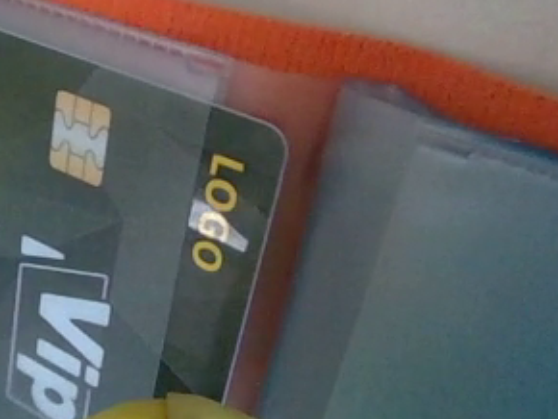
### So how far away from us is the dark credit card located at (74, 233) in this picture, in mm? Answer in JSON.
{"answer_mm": 105}

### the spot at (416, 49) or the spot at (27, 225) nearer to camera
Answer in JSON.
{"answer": "spot at (416, 49)"}

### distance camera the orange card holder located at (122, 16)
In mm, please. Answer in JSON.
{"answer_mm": 92}

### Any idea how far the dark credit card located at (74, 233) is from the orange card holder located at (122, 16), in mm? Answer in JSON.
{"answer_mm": 32}

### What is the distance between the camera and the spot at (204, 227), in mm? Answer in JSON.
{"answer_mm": 98}

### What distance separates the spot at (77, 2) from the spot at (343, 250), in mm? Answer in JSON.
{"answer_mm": 46}

